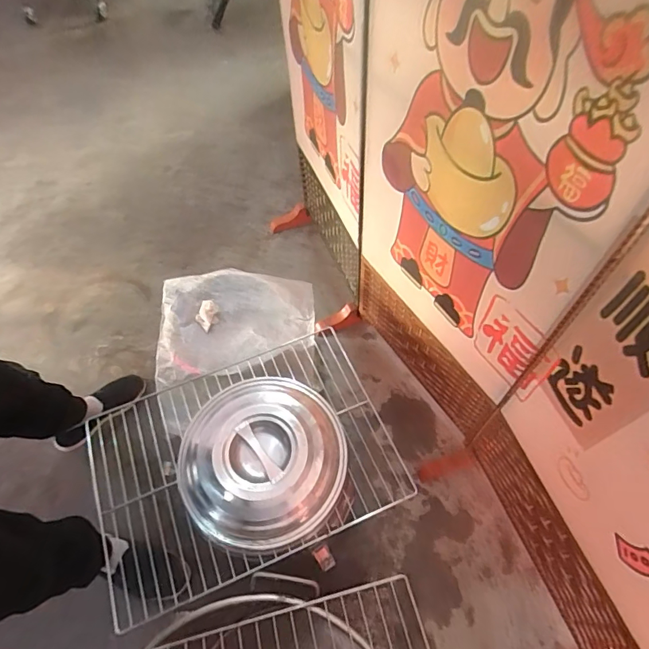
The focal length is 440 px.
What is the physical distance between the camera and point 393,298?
3.606ft

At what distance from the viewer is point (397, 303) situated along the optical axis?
1.09 metres

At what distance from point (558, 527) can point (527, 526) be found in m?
0.15

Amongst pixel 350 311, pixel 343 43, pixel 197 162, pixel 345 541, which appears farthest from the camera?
pixel 197 162

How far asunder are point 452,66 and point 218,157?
1.47 m

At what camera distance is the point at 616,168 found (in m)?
0.45

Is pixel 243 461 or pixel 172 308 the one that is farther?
pixel 172 308

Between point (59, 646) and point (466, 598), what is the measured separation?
3.009 ft

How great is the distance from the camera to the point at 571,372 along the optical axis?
24.96 inches

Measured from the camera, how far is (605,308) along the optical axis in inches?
21.19

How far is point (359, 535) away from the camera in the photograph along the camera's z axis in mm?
1083

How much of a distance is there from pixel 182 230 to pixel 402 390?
1.02 meters

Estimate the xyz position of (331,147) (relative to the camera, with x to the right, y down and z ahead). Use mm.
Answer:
(17, -420, 1045)

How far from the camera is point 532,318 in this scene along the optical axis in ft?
2.21

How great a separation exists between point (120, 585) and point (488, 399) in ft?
2.54

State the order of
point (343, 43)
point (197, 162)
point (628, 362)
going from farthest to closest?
1. point (197, 162)
2. point (343, 43)
3. point (628, 362)

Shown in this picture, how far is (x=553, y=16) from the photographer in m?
0.42

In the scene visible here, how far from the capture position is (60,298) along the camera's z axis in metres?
1.52

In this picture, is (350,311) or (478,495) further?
(350,311)

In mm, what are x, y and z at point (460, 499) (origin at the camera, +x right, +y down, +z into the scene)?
(345, 446, 1122)

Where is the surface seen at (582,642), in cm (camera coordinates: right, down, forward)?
(51.3, 63.2, 87.5)

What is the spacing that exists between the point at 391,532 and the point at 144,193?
60.82 inches
